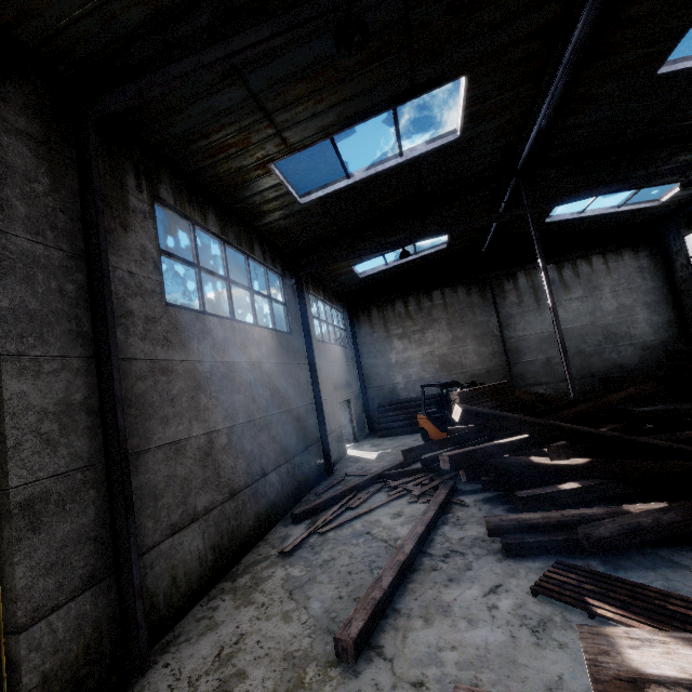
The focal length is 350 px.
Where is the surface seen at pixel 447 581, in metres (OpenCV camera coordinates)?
(1.42, 3.31, 4.86)

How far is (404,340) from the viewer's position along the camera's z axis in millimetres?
19594

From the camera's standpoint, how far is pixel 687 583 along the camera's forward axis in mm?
4039

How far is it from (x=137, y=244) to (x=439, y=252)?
14.2 m

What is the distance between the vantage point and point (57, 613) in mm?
3574

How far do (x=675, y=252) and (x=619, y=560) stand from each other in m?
18.0

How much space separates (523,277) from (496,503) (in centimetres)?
1450

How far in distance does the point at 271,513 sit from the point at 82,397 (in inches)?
203

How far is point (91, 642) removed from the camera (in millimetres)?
3824

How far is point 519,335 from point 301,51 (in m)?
16.6

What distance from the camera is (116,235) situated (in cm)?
522

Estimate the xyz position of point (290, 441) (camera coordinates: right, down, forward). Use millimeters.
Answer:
(-1550, 2664, 9633)

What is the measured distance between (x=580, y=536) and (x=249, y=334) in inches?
292

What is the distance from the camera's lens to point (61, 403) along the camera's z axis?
13.1 ft

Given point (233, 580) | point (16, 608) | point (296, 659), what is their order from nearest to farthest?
point (16, 608), point (296, 659), point (233, 580)

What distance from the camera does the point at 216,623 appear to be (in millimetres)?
4816

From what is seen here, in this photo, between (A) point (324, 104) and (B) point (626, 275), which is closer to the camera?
(A) point (324, 104)

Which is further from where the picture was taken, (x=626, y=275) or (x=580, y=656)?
(x=626, y=275)

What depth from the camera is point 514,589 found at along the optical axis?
4.45m

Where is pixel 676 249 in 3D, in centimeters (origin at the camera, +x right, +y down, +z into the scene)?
(1533, -449, 1606)

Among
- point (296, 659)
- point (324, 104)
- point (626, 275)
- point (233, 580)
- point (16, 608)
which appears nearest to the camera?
point (16, 608)

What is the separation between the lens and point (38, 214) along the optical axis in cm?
416

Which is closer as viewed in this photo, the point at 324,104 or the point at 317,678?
the point at 317,678
